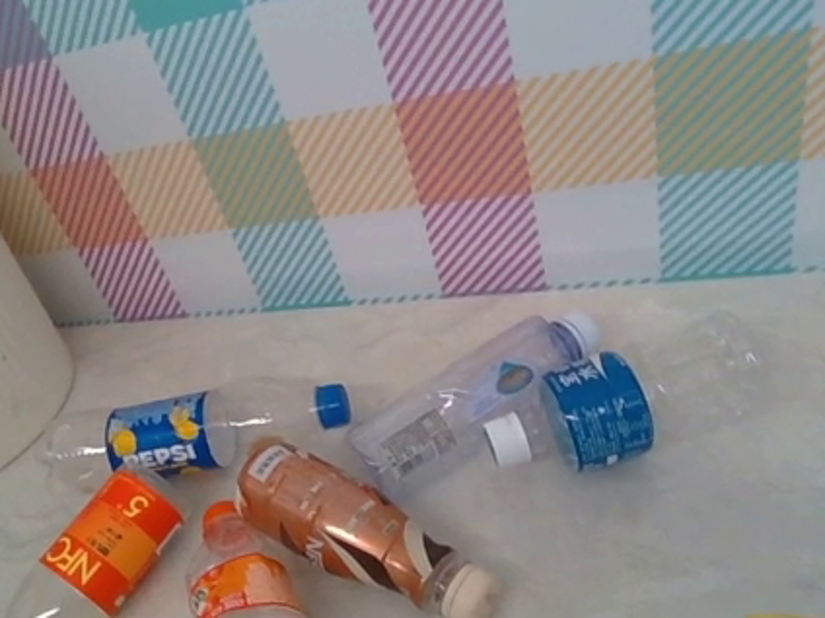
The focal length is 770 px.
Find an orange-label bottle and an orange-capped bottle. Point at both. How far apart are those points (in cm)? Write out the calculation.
Orange-label bottle: pixel (104, 552), depth ≈ 46.9 cm
Orange-capped bottle: pixel (78, 583), depth ≈ 45.9 cm
Difference in the image plane ≈ 2.1 cm
Depth difference = 46.9 - 45.9 = 1.0 cm
Distance = √(difference in the image plane² + depth difference²) = √(2.1² + 1.0²) = 2.3 cm
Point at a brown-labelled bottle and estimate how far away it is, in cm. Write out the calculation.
Position in the image: (333, 519)
Opposite edges: (242, 469), (493, 610)
Apparent span = √((493 - 242)² + (610 - 469)²) = 288 px
Physical span ≈ 16.7 cm
Distance = focal length · physical span / apparent span = 770 · 16.7 / 288 = 44.6 cm
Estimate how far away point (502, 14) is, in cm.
49.3
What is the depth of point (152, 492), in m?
0.490
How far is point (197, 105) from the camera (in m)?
0.600
